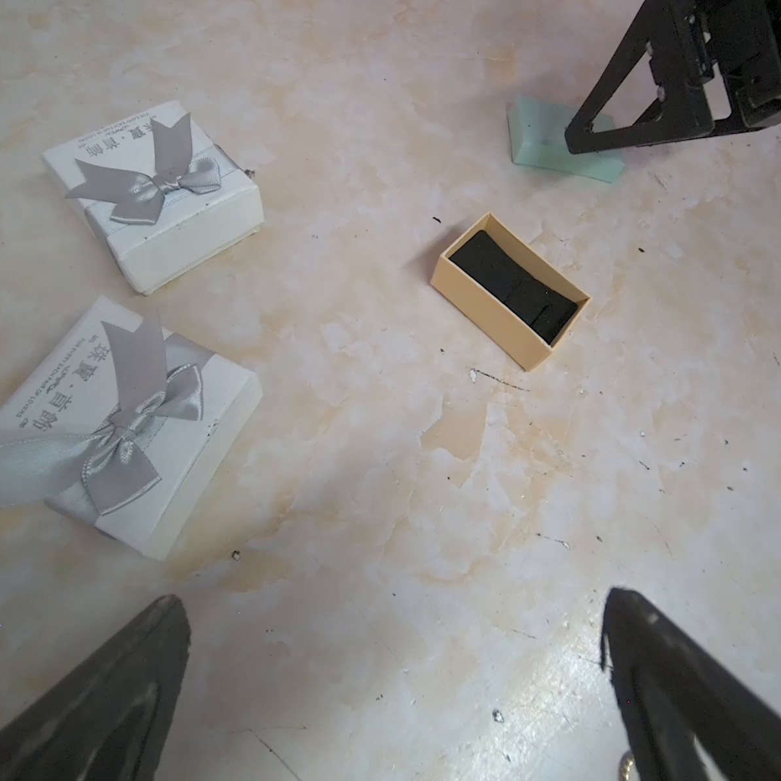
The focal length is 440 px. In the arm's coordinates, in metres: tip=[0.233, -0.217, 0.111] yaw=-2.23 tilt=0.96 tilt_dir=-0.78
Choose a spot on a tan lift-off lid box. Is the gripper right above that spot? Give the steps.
Tan lift-off lid box: pixel (508, 290)
Going straight down, the gripper lands at: (352, 618)
Gap right in the picture ≈ 0.081 m
Gap up in the picture ≈ 0.158 m
Picture right, in the arm's axes = (cos(yaw), sin(yaw)) = (cos(-2.23), sin(-2.23)) = (-0.612, -0.790)
Picture up, in the arm's axes = (-sin(yaw), cos(yaw)) = (0.790, -0.612)
Move = gap right · picture right + gap up · picture up = 0.081 · (-0.612, -0.790) + 0.158 · (0.790, -0.612) = (0.075, -0.161) m
Target = tip + move = (0.233, -0.217) + (0.075, -0.161) = (0.308, -0.378) m
Length of the move = √(0.075² + (-0.161)²) = 0.178 m
Lined up (within 0.02 m)? 0.178 ≥ 0.02, so no
